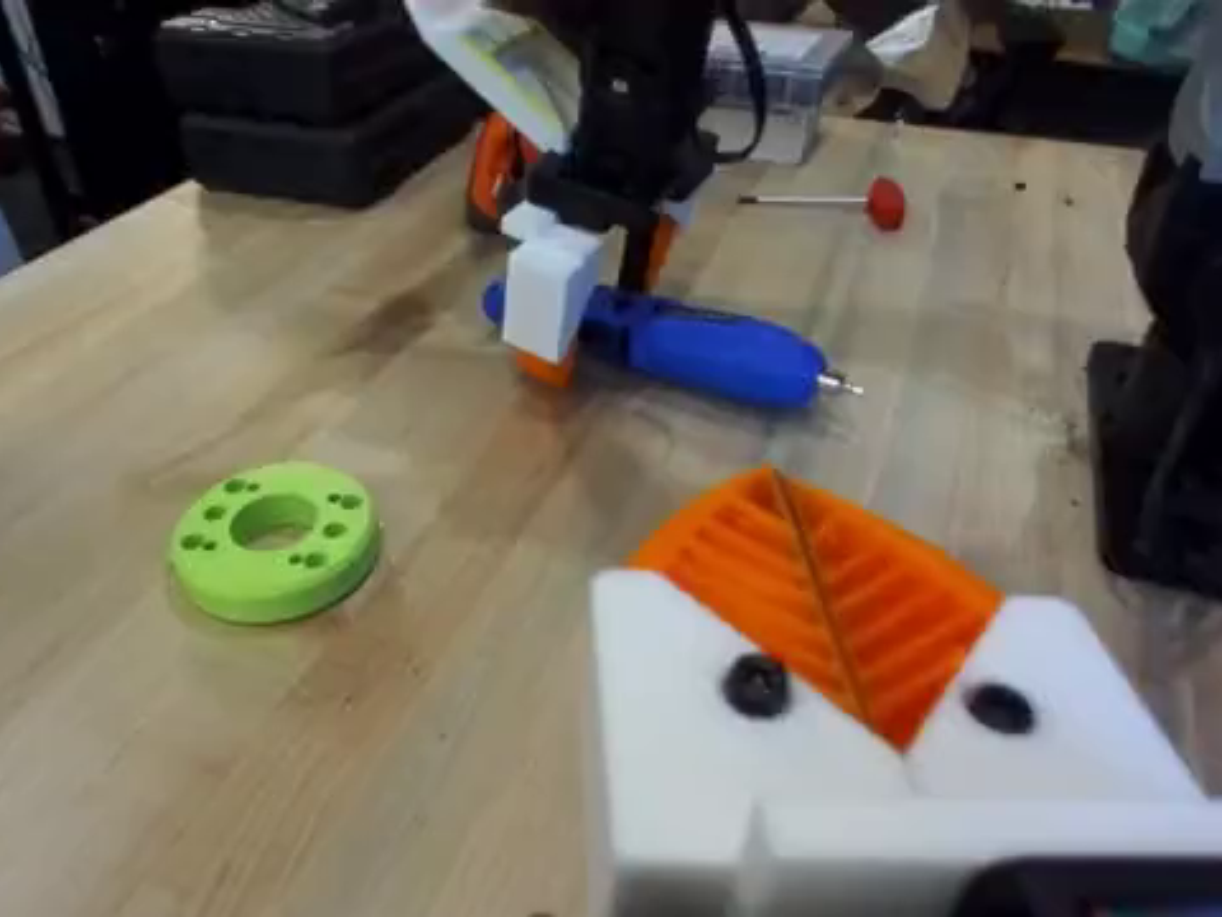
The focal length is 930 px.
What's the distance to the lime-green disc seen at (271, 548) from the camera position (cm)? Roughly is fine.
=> 42
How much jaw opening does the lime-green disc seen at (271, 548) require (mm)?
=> 84
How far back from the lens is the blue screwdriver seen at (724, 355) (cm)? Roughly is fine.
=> 49
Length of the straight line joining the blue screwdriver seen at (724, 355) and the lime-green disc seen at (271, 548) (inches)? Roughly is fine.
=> 10
